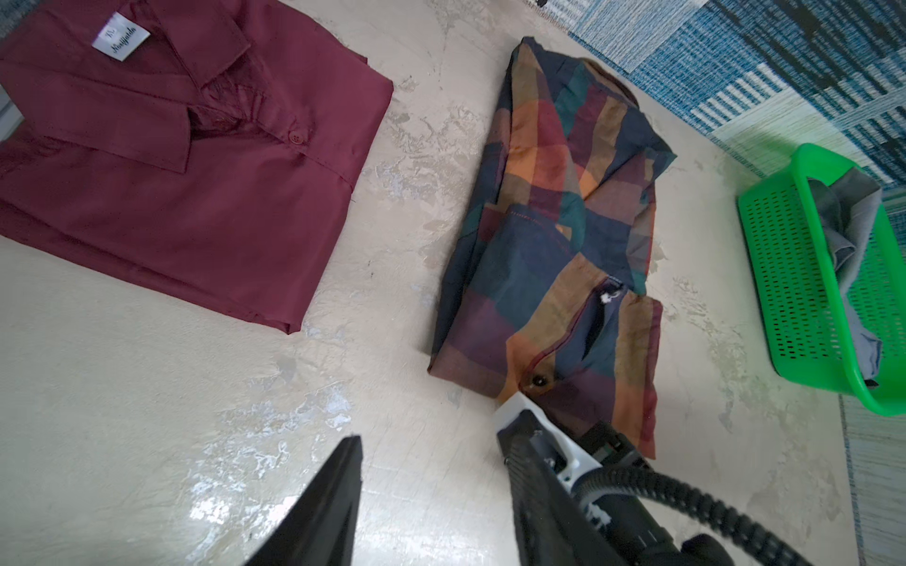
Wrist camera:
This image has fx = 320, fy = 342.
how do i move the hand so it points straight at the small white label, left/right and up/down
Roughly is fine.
237 millimetres to the left and 132 millimetres up should do it.
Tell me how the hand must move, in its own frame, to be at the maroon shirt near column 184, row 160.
The hand-frame displacement from the fingertips to the maroon shirt near column 184, row 160 is 190 millimetres to the left, 51 millimetres up and 196 millimetres forward.
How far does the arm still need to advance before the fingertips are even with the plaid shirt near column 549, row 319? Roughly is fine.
209 millimetres from the fingertips.
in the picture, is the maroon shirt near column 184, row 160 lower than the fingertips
Nope.
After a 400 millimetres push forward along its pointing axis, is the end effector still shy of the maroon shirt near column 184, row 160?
Nope.
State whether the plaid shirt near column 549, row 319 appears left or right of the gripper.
Easy: right.
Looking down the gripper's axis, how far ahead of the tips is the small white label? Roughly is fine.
Around 235 millimetres forward.
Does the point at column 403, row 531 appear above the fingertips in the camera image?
Nope.
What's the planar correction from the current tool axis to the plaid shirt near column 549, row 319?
The sideways and vertical offset from the gripper's axis to the plaid shirt near column 549, row 319 is 121 millimetres to the right and 98 millimetres down.
